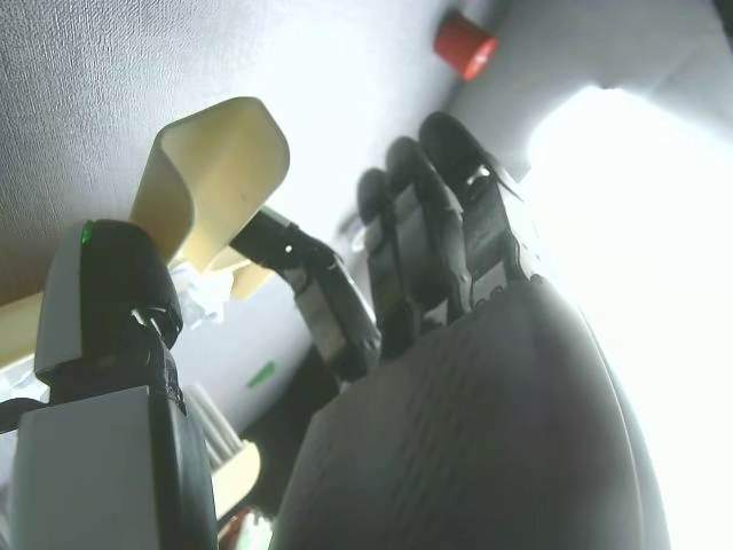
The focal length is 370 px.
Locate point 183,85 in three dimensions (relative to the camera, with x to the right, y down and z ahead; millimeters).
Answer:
(-74, -73, 135)

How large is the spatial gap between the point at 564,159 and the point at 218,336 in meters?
0.326

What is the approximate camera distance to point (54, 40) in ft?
0.314

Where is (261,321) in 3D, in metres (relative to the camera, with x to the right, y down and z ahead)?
(-0.127, 0.036, 0.373)

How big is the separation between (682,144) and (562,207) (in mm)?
97

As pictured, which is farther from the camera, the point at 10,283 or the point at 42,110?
the point at 10,283

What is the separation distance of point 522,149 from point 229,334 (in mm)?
306

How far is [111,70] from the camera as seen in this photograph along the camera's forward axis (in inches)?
4.42

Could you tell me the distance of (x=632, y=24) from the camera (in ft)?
0.787

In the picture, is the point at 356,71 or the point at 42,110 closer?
the point at 42,110

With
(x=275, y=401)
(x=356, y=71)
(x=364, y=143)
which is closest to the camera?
(x=356, y=71)

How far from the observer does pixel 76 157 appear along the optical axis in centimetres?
12.3

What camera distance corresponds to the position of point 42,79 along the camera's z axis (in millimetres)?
100

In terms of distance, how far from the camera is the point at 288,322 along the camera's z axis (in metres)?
0.439

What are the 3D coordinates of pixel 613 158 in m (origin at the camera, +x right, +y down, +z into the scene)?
(0.173, -0.098, 0.285)

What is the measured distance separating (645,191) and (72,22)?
0.338m

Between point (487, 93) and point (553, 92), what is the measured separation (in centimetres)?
5.5

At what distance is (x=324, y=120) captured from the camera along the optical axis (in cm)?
21.6

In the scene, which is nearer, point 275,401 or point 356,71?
point 356,71

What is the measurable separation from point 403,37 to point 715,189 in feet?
0.766

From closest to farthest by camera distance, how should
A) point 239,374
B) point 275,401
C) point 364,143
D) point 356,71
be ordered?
point 356,71 < point 364,143 < point 239,374 < point 275,401

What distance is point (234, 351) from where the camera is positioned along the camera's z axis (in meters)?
0.377

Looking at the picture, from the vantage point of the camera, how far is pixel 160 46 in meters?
0.119
